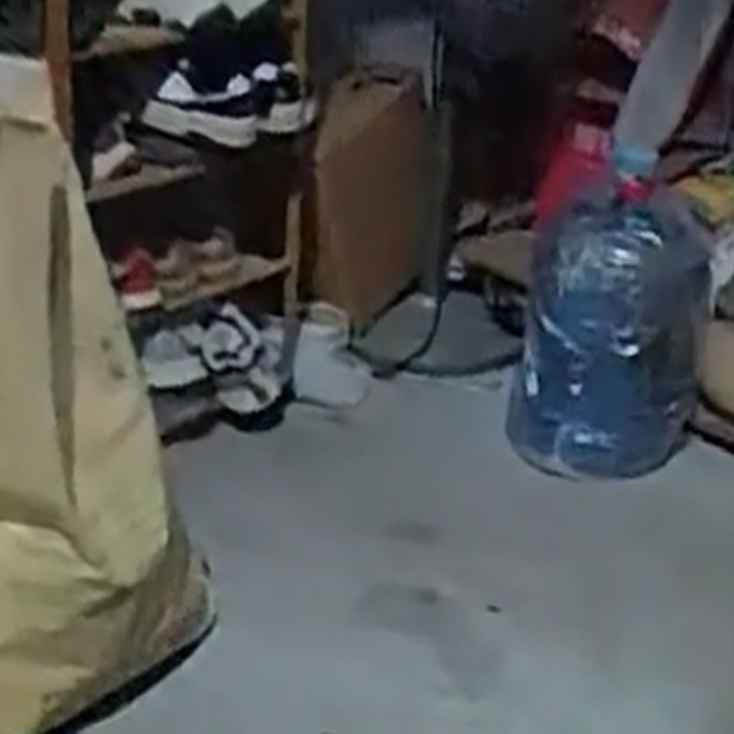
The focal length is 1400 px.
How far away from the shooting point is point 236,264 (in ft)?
8.00

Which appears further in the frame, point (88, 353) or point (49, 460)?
point (88, 353)

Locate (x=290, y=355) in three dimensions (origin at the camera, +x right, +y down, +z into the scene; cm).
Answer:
(-13.9, -1.8, 262.0)

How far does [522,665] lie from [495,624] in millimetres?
71

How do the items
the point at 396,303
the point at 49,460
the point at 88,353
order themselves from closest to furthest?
the point at 49,460 < the point at 88,353 < the point at 396,303

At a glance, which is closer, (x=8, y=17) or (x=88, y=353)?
(x=88, y=353)

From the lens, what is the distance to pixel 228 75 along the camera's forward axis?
2273 mm

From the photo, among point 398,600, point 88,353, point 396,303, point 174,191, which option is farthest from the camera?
point 396,303

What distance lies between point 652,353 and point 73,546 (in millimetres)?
1193

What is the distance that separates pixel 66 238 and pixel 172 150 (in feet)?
2.25

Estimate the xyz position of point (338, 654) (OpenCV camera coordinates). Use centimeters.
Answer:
(-4.2, 41.7, 201.6)

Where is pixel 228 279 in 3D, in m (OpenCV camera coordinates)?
(-0.232, -0.145, 2.444)

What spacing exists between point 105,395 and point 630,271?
957mm

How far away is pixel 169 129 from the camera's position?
89.44 inches

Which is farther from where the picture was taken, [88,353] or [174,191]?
[174,191]

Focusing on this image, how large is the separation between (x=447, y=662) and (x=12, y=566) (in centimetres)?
69.7

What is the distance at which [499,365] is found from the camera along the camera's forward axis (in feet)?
8.88

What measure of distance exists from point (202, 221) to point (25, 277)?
885 millimetres

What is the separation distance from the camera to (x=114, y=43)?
2.21 meters

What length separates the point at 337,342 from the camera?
8.743ft

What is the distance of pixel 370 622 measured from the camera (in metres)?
2.02

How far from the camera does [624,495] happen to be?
2344mm

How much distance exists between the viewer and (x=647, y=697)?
6.446 ft
